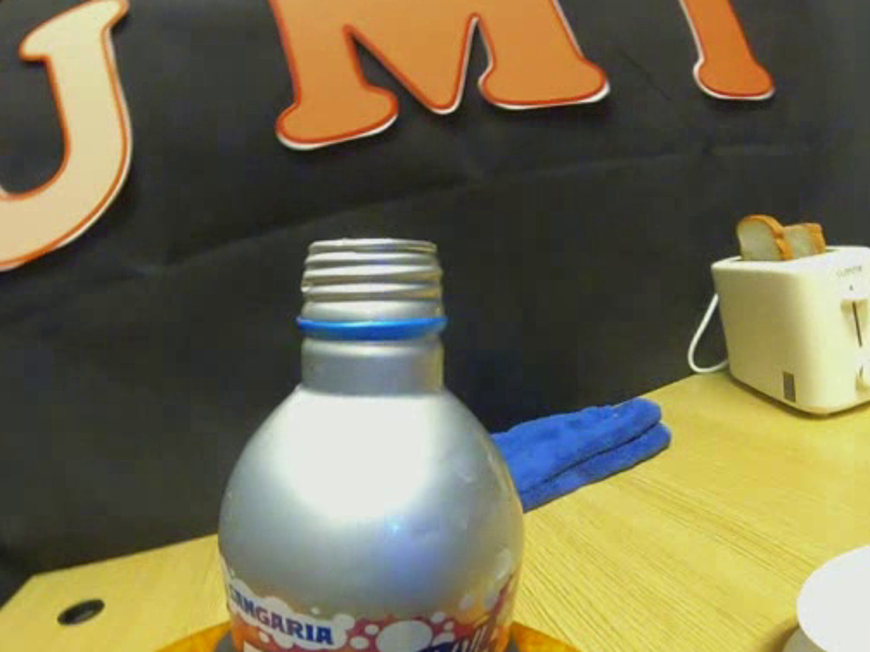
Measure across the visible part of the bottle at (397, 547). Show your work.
Real span ≈ 5.7 cm
Endpoints: (220, 547), (521, 547)
Span in the image = 521 − 220 = 301 px
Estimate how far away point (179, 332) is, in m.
0.489
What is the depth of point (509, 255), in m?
0.505
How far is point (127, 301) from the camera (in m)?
0.471
